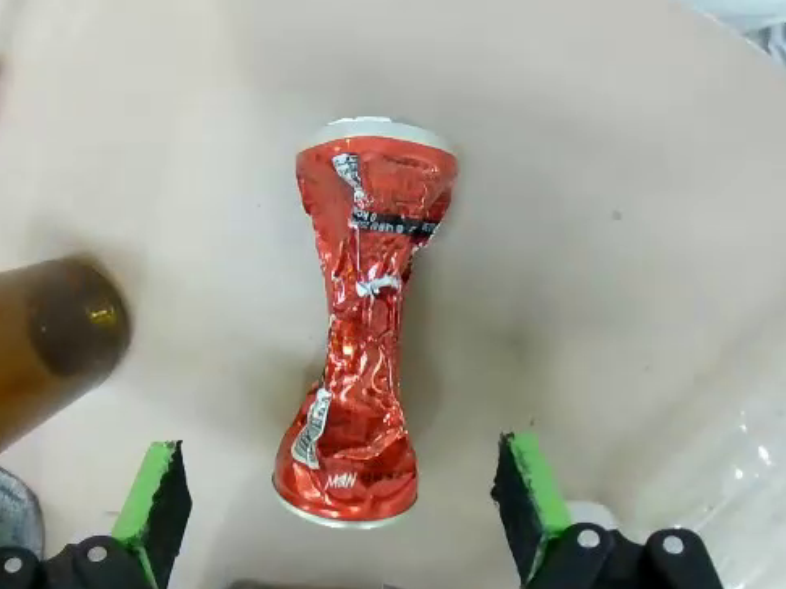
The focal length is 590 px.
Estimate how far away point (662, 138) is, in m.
0.199
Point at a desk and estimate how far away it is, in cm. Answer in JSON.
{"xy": [138, 112], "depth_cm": 21.7}
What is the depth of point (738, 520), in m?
0.219
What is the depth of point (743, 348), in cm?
20.7
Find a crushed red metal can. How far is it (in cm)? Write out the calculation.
Position in the image: (361, 322)
Opposite edges: (350, 523), (380, 119)
Size in the image = sqrt((380 - 350)^2 + (523 - 119)^2) = 405 px
Real size: about 12.3 cm
Distance = focal length * real size / size in the image = 590 * 12.3 / 405 = 17.9 cm
